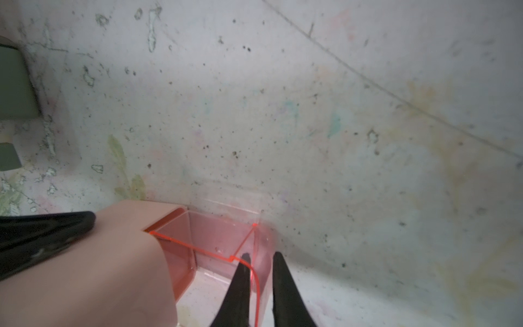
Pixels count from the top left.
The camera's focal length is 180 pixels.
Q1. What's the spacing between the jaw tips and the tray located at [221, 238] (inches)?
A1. 1.3

